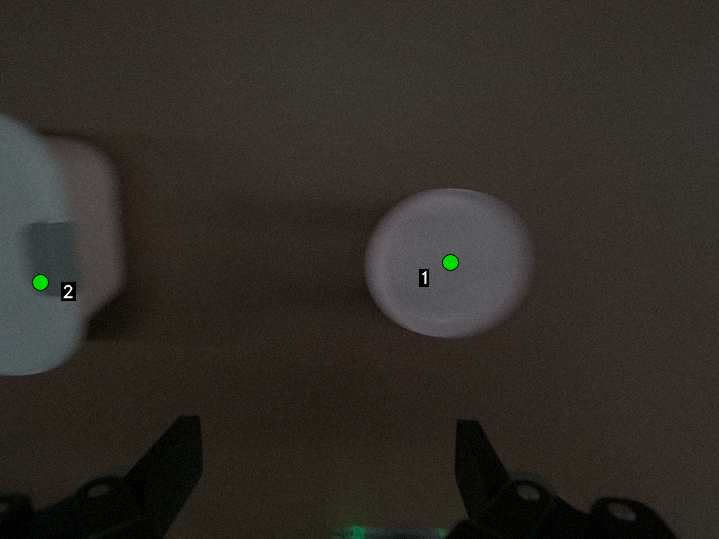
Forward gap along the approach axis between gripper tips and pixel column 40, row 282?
22.6 centimeters.
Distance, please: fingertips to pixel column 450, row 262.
39.9 centimeters.
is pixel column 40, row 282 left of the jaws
Yes.
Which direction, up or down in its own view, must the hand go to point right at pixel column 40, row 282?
Up.
